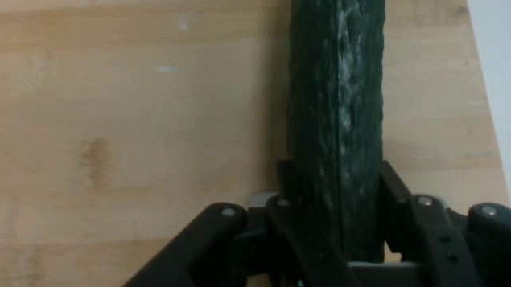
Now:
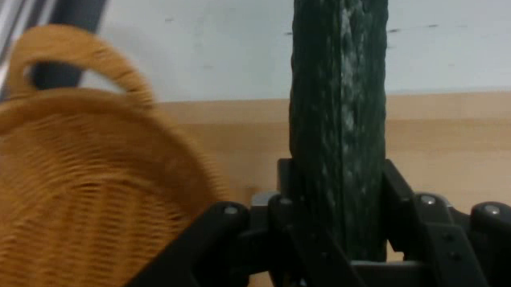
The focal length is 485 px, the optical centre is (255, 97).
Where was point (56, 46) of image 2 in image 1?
out of view
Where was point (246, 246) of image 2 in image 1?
moved
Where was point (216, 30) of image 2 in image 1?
out of view
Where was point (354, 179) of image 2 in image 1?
moved
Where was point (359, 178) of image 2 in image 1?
moved
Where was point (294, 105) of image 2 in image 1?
moved
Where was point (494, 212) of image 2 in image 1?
on the gripper
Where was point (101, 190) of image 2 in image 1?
out of view
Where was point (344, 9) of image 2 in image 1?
moved
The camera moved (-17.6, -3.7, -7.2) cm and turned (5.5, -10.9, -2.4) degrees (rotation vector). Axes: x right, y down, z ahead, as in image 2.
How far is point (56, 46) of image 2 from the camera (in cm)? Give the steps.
Same point in image 1: out of view, so can't triangulate
Depth by eye: about 29.4 cm
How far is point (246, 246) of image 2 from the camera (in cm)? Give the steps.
Same point in image 1: it moved, so can't triangulate
Depth by eye: about 12.8 cm
